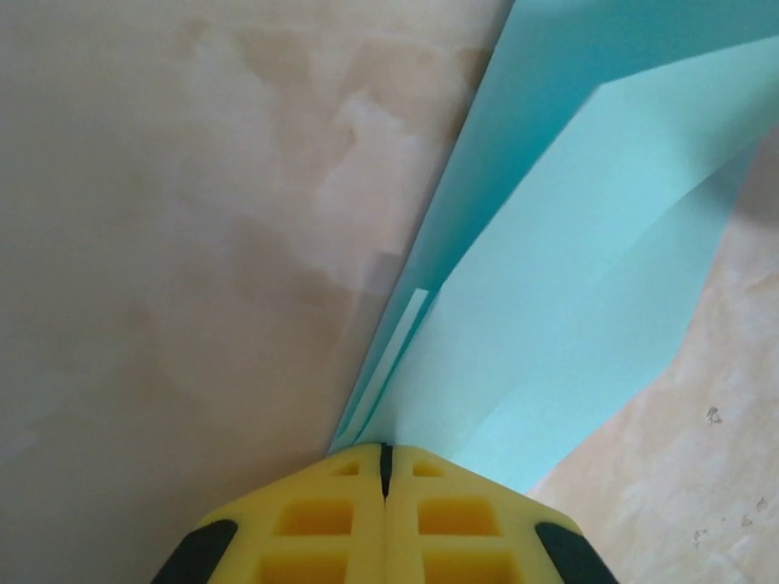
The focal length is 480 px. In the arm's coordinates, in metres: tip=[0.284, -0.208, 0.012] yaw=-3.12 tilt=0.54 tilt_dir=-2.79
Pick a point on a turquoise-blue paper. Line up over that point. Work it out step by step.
Turquoise-blue paper: pixel (544, 298)
Going straight down, the gripper lands at: (380, 464)
Offset right in the picture ≈ 0.038 m
Offset up in the picture ≈ 0.030 m
Picture right, in the arm's axes = (cos(yaw), sin(yaw)) = (cos(-3.12), sin(-3.12)) = (-1.000, -0.022)
Picture up, in the arm's axes = (-sin(yaw), cos(yaw)) = (0.022, -1.000)
Move = offset right × picture right + offset up × picture up = 0.038 × (-1.000, -0.022) + 0.030 × (0.022, -1.000) = (-0.037, -0.031) m
Goal = tip + move = (0.284, -0.208) + (-0.037, -0.031) = (0.247, -0.239) m
Length of the move = √((-0.037)² + (-0.031)²) = 0.048 m
Lined up before moving (within 0.02 m)? 0.048 ≥ 0.02, so no
